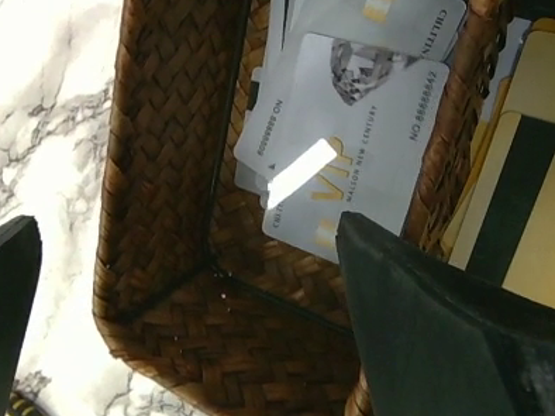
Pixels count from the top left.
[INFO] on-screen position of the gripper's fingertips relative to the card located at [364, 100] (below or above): Below.
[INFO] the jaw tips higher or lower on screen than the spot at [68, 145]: Lower.
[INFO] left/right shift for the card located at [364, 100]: Right: 6 cm.
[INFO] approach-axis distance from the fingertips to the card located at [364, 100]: 6 cm.
